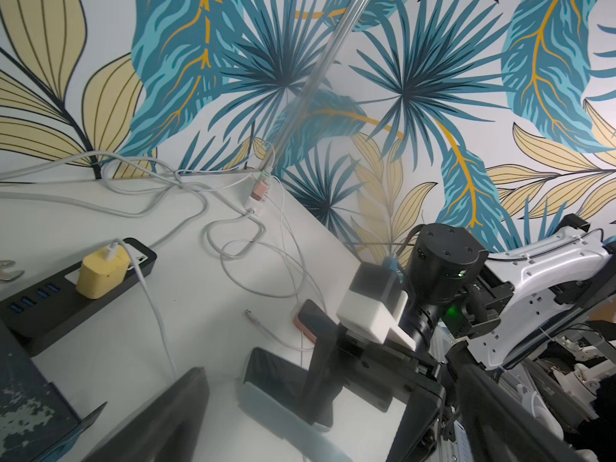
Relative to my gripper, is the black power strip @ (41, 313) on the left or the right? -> left
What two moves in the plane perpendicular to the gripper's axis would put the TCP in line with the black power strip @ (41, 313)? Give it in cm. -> left by 28.5; down by 9.4
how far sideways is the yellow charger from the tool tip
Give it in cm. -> left by 24.4
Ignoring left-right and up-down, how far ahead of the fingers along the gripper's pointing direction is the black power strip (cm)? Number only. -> 12.8
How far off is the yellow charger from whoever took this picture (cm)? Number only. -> 27.8
